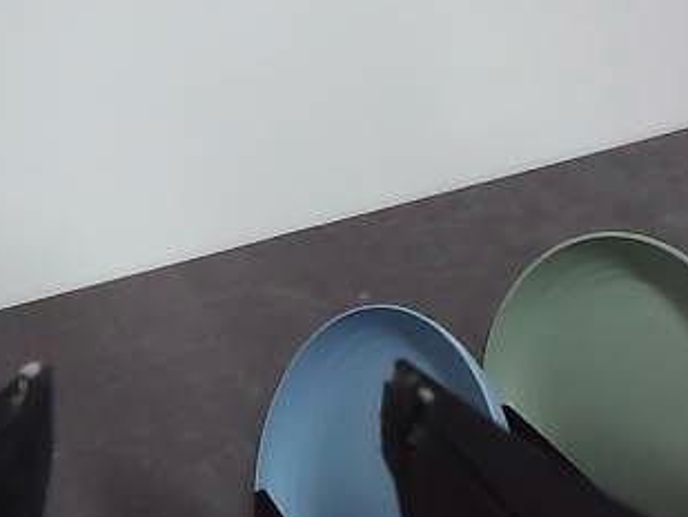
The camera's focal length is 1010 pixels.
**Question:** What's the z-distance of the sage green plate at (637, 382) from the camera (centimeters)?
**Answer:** 62.9 centimeters

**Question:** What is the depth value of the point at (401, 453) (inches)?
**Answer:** 4.7 inches

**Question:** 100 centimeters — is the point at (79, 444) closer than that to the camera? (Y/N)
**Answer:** Y

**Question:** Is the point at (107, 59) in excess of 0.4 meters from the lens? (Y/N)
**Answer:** Y

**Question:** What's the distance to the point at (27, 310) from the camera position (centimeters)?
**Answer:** 88.1 centimeters

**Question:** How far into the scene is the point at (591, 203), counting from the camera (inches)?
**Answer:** 41.1 inches

